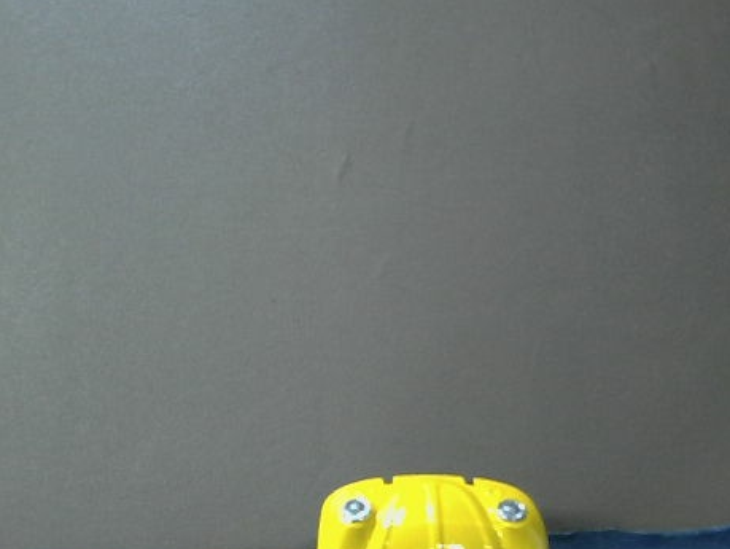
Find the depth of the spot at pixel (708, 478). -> 18.1 cm.
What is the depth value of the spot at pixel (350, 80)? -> Depth: 21.8 cm.
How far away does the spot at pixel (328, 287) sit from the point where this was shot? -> About 20.2 cm.
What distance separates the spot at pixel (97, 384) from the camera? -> Roughly 20.0 cm.
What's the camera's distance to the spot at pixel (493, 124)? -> The camera is 21.1 cm from the spot at pixel (493, 124).
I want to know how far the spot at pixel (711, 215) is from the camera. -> Depth: 19.9 cm.
